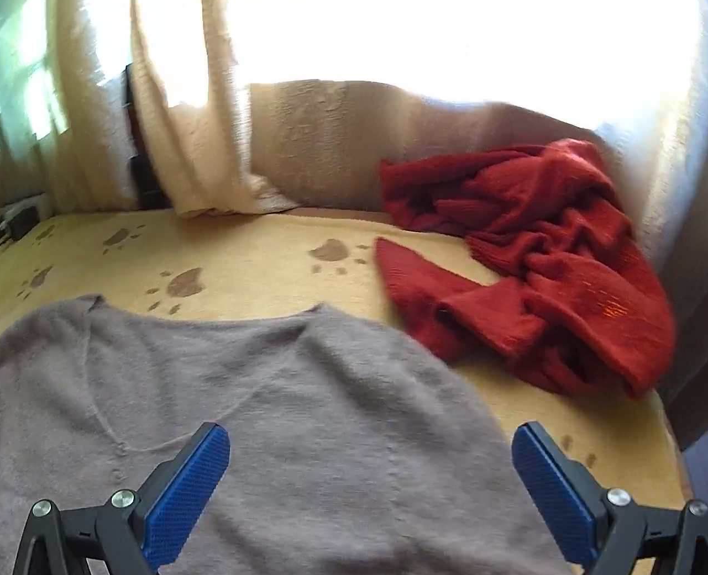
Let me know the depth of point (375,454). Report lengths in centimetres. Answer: 17 centimetres, roughly.
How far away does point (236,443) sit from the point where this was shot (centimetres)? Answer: About 17 centimetres from the camera.
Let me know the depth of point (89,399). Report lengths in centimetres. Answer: It's 19 centimetres away.
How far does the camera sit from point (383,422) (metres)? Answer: It's 0.19 metres away.
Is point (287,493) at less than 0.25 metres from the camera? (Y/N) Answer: Y
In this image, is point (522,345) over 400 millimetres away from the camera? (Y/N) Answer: N
